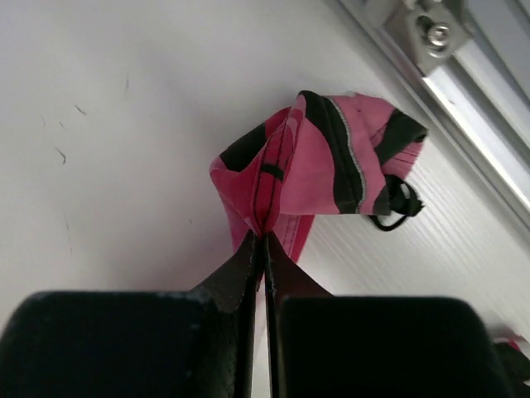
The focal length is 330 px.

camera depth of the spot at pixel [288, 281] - 8.8 centimetres
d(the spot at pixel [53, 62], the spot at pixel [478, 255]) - 36.5 centimetres
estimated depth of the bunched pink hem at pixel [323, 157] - 20.2 centimetres
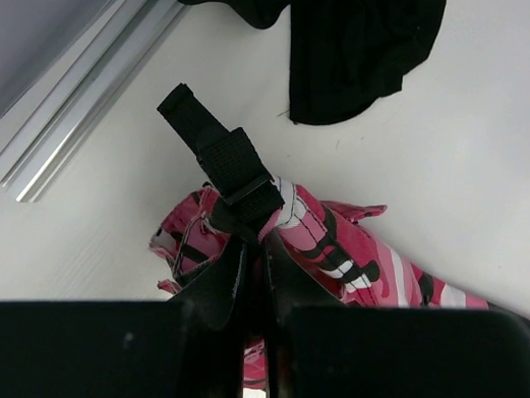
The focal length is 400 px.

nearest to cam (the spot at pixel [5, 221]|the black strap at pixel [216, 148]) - the black strap at pixel [216, 148]
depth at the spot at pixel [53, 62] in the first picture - 25.4 centimetres
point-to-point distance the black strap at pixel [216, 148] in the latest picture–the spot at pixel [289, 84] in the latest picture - 31.3 centimetres
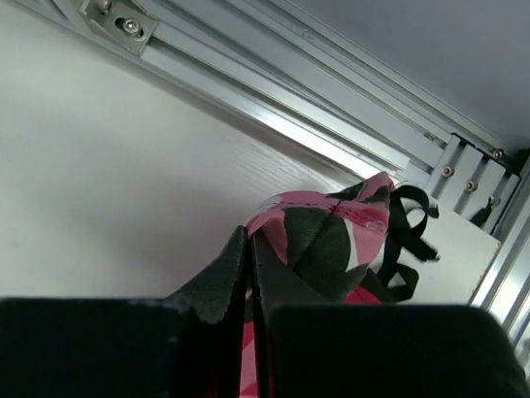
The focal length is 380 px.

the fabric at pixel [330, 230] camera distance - 14.2 centimetres
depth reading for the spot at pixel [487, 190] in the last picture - 39.8 centimetres
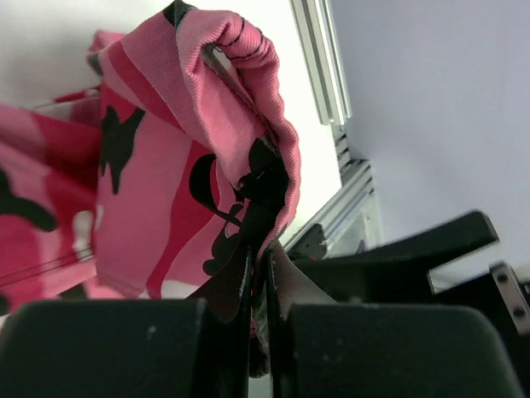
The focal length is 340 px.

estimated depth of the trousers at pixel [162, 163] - 19.7 centimetres
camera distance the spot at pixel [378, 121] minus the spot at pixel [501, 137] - 12.0 centimetres
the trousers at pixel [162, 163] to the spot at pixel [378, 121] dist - 55.2 centimetres
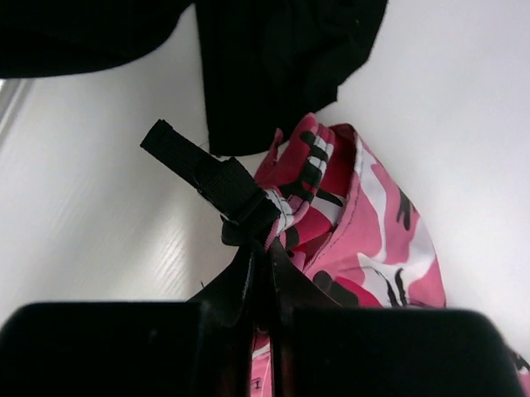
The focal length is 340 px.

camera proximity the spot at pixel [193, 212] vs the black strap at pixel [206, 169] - the black strap at pixel [206, 169]
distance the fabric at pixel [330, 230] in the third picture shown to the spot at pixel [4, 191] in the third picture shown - 30.6 centimetres
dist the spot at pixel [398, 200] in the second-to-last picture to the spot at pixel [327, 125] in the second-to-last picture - 26.9 centimetres
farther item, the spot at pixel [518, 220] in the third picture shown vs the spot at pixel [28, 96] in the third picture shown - the spot at pixel [518, 220] in the third picture shown
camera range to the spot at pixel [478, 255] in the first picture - 24.8 centimetres
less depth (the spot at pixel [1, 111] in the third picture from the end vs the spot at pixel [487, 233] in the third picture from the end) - the spot at pixel [1, 111] in the third picture from the end
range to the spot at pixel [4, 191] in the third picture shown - 31.9 centimetres
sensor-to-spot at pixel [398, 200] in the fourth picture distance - 72.8 centimetres
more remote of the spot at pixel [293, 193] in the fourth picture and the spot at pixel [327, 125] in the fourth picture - the spot at pixel [327, 125] in the fourth picture
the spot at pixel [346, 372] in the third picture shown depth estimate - 3.1 centimetres
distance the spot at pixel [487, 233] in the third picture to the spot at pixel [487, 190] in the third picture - 4.8 centimetres
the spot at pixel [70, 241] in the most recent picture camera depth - 30.7 centimetres
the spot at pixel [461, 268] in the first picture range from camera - 25.1 centimetres
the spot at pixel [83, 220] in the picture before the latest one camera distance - 26.9 centimetres
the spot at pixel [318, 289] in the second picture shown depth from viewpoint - 8.9 centimetres
